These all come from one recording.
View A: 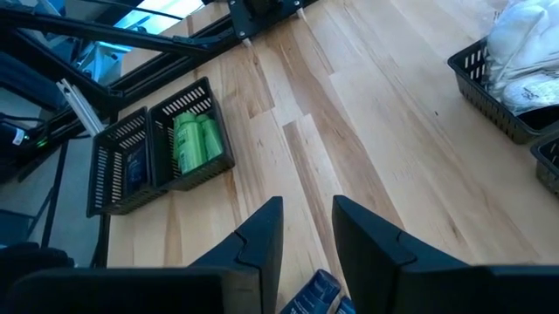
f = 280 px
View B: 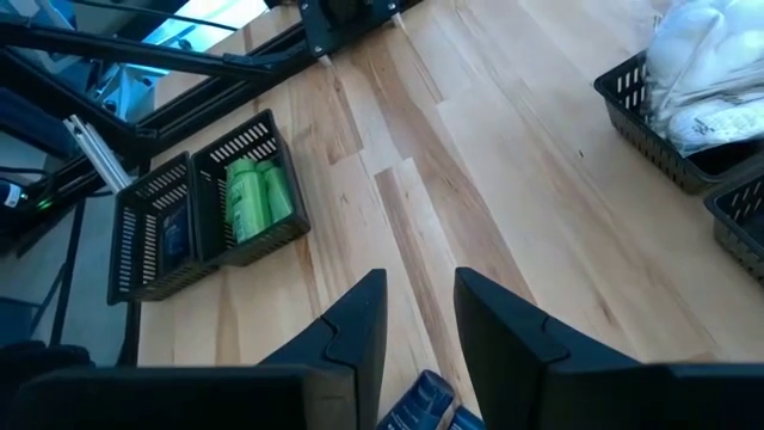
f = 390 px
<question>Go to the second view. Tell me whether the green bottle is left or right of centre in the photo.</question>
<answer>left</answer>
